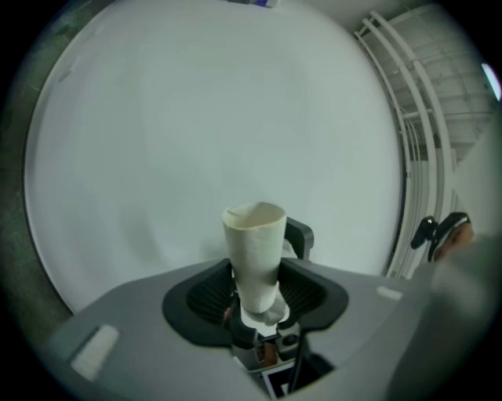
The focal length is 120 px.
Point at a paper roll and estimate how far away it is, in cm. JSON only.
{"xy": [255, 237], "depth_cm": 7.8}
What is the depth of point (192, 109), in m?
0.187
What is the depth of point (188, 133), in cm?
19.1
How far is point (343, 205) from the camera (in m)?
0.299
